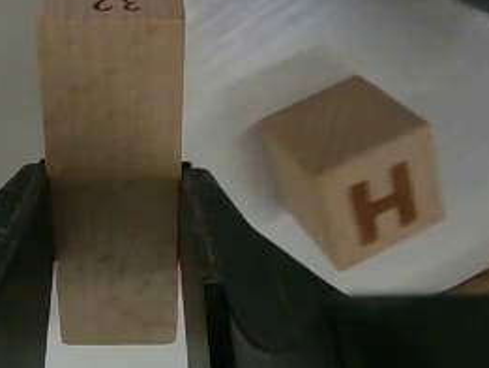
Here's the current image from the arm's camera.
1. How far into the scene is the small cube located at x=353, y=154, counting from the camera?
Approximately 16 centimeters.
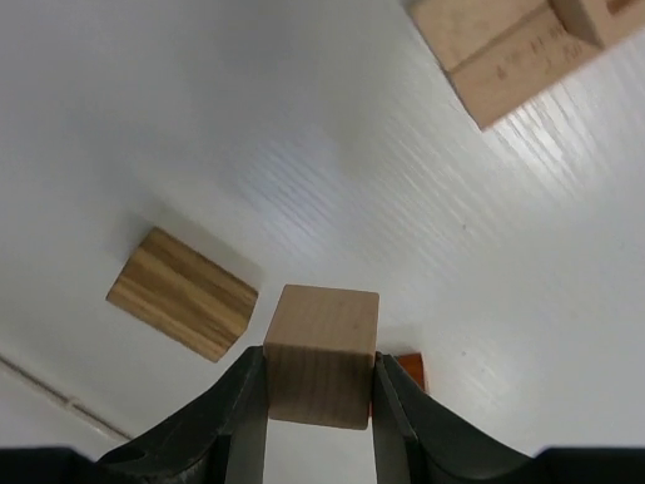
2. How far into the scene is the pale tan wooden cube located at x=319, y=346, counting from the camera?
Approximately 13 centimeters.
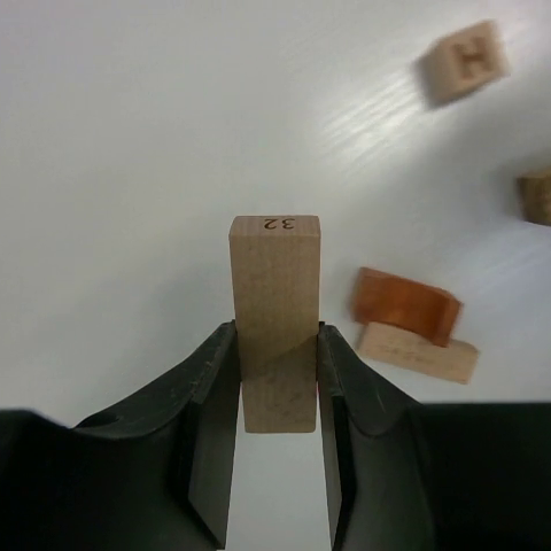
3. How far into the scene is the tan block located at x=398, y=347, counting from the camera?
Approximately 29 centimeters.
